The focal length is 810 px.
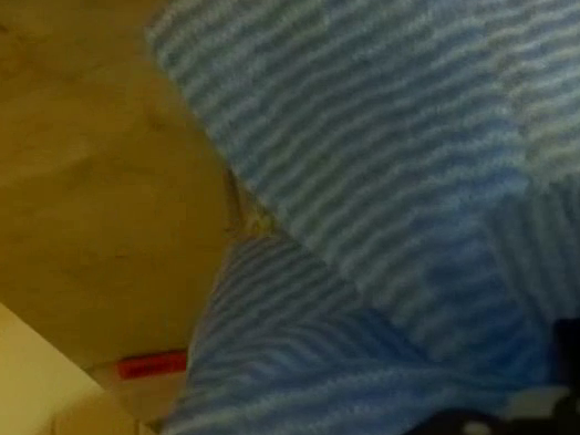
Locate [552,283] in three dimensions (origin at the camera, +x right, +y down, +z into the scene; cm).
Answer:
(5.1, 1.3, 15.2)

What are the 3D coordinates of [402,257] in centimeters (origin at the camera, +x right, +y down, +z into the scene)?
(2.3, 0.8, 16.2)

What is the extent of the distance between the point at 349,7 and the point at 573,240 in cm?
6.8

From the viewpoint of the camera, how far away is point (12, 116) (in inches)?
16.92

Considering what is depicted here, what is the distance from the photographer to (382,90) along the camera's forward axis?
0.564 feet

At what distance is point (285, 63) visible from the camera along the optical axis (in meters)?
0.180

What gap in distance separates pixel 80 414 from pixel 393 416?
0.697 metres

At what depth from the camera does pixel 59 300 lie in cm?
52.8

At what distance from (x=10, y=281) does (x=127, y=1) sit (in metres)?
0.202

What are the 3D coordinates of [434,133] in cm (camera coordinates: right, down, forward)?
(2.9, -1.7, 16.5)

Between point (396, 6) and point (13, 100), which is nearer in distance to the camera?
point (396, 6)

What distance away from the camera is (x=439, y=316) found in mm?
158

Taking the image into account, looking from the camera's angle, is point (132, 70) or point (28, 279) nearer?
point (132, 70)

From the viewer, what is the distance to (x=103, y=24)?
0.398 meters

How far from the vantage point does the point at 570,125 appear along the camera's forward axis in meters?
0.164

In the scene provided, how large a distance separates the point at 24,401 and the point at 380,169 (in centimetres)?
70.5

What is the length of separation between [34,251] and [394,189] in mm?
369

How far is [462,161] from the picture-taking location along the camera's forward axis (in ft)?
0.531

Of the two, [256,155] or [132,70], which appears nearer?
[256,155]

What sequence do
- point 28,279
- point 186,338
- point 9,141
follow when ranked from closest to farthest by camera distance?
point 9,141 → point 28,279 → point 186,338

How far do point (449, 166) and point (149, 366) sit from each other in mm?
446

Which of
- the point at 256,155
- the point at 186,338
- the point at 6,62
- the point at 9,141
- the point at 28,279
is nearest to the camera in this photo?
the point at 256,155

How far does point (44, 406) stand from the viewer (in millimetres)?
799
